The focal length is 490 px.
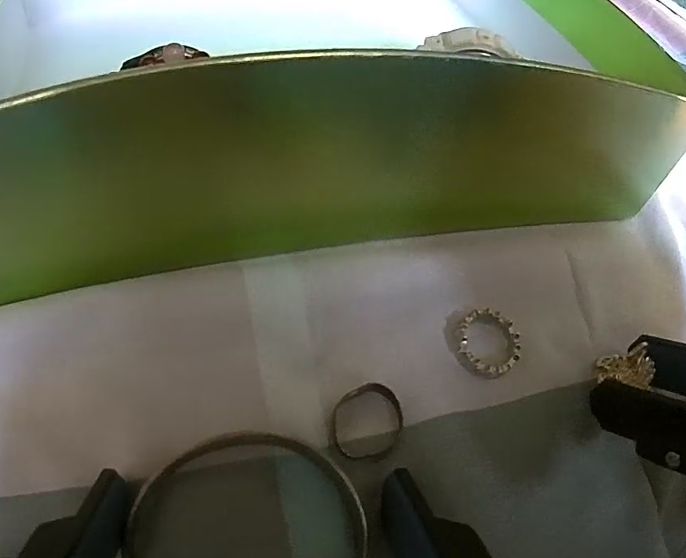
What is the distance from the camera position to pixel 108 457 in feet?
0.360

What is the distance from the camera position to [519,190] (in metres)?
0.161

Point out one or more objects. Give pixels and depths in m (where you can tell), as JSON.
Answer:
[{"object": "metal bangle", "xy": [245, 555]}, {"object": "green box", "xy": [254, 162], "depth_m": 0.117}, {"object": "dark ring", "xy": [366, 420]}, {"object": "studded ring", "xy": [490, 346]}]

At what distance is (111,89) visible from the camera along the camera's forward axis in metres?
0.086

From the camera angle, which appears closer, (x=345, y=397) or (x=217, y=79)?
(x=217, y=79)

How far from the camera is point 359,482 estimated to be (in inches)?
4.73

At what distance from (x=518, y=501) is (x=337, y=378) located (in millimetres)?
64

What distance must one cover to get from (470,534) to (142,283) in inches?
4.40

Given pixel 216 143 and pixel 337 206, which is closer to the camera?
pixel 216 143

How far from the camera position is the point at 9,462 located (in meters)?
0.102

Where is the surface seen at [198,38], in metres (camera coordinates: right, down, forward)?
(-0.067, -0.125, 0.223)

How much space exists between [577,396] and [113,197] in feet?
0.489

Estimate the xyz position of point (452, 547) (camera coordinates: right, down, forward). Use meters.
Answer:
(0.023, 0.049, 0.083)

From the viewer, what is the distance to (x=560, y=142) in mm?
143

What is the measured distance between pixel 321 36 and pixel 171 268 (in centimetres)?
16.3

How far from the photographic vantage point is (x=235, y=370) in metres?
0.130

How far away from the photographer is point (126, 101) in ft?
0.295

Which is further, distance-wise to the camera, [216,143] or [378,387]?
[378,387]
